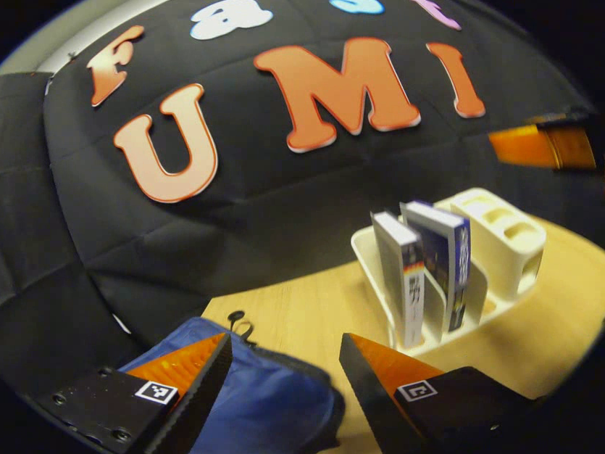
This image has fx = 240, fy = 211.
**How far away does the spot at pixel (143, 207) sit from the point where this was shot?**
about 0.571 metres

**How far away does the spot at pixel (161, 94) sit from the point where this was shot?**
about 0.431 metres

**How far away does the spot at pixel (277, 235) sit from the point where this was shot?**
about 0.638 metres

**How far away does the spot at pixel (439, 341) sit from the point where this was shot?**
about 0.319 metres

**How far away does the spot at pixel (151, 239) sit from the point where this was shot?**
about 0.601 metres

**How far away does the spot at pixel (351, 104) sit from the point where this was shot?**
about 0.472 metres

